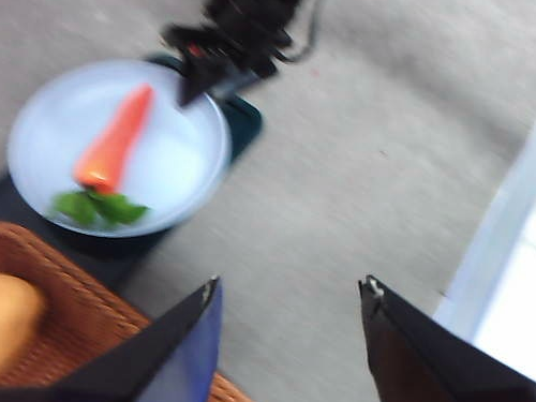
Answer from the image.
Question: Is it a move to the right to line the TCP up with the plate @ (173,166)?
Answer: no

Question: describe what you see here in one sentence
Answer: a gripper is over a grey surface, with a pale plate holding an orange-red vegetable with green leaves, a brown woven basket with something yellow-orange in it, and a blurry black object near the top.

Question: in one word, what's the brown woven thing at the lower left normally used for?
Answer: storage

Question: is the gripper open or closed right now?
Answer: the gripper is open.

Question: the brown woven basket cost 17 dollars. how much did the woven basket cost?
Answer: 17 dollars

